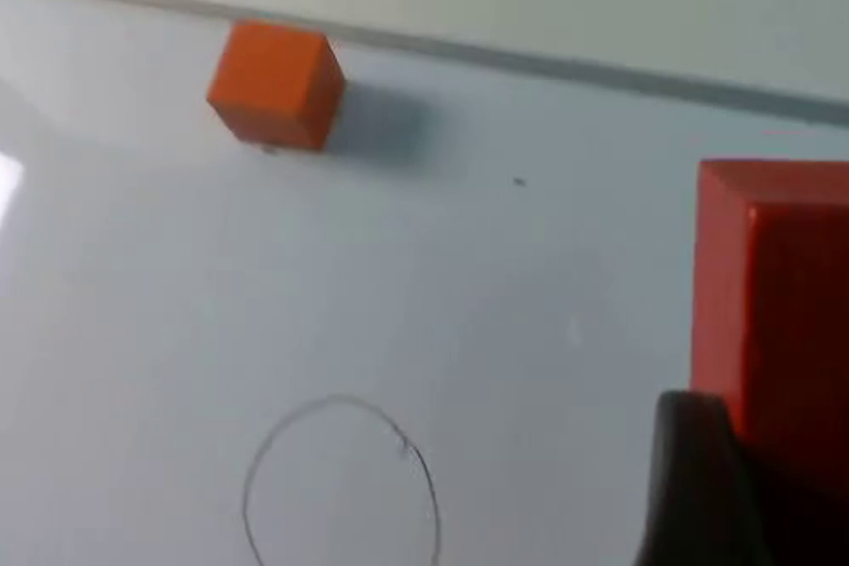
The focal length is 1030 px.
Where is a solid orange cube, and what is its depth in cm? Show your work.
Pixel: (278, 85)
Opposite edges: (217, 71), (339, 101)
Size in pixels = √((339 - 217)² + (101 - 71)²) = 126 px
Real size ≈ 6.7 cm
Distance from the camera = focal length × real size / size in pixels = 1030 × 6.7 / 126 = 54.8 cm
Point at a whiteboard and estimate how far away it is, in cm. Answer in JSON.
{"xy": [473, 271], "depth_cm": 54.4}
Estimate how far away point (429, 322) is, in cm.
53.4
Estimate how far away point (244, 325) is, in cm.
53.7
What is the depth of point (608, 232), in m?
0.55
